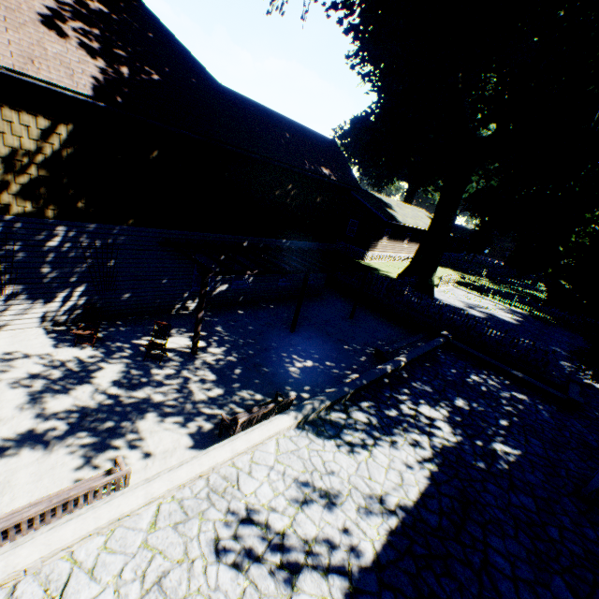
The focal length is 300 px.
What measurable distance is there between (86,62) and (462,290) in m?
30.5

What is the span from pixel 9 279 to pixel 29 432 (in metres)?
4.86

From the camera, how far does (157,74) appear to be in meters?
10.3

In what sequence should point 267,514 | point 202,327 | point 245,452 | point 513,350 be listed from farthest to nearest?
point 513,350 > point 202,327 > point 245,452 > point 267,514

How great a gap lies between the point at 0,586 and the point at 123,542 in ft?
4.02

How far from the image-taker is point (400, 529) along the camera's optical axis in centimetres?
535

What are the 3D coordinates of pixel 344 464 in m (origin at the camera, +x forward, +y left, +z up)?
(6.36, -0.96, -3.51)

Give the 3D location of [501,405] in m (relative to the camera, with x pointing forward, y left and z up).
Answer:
(10.30, -6.94, -3.65)

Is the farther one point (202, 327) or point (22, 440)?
point (202, 327)

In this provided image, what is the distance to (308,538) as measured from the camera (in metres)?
4.82

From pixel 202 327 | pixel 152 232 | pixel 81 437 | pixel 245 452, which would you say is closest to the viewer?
pixel 245 452

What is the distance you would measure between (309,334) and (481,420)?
24.1 feet

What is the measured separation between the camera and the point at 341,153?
1819 centimetres

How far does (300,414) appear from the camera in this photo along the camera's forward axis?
700 cm

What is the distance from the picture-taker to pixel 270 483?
218 inches

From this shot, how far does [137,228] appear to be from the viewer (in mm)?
10391

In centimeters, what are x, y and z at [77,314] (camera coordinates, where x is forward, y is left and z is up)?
(1020, 757, -49)

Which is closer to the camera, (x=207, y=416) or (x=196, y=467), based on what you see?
(x=196, y=467)

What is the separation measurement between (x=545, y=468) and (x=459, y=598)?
5.18 m

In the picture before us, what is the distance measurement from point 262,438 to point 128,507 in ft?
8.13

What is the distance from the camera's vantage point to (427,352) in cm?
1263

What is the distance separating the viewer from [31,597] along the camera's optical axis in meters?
3.48

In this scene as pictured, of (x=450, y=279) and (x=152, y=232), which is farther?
(x=450, y=279)
